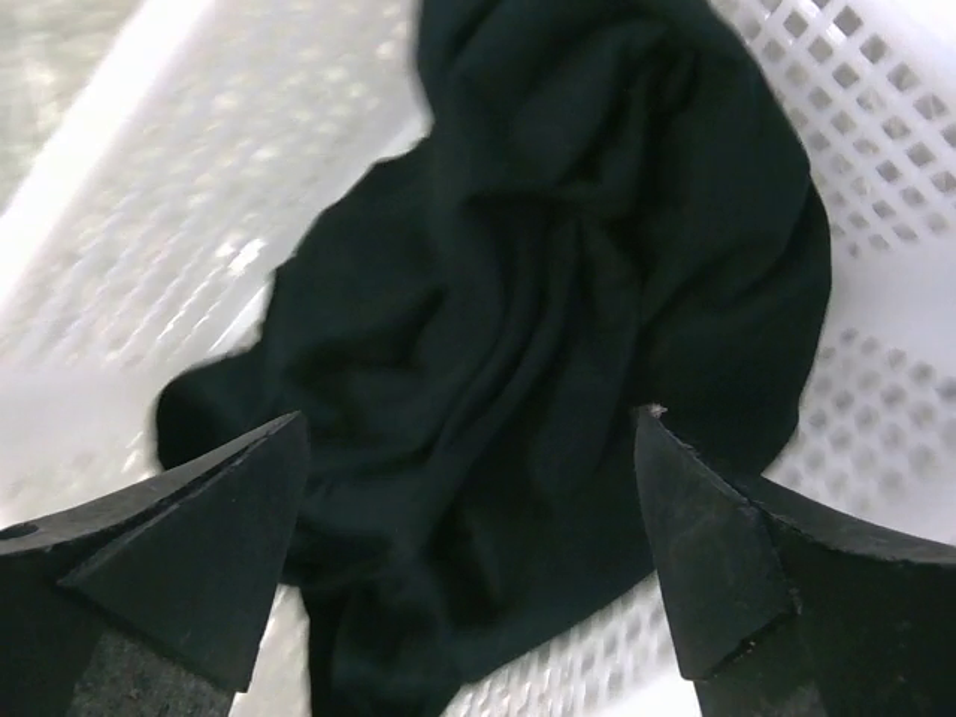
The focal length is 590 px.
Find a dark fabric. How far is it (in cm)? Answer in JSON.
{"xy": [595, 245], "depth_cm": 18.2}
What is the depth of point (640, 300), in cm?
18.9
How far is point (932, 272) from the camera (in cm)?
19.0
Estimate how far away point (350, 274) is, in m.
0.23
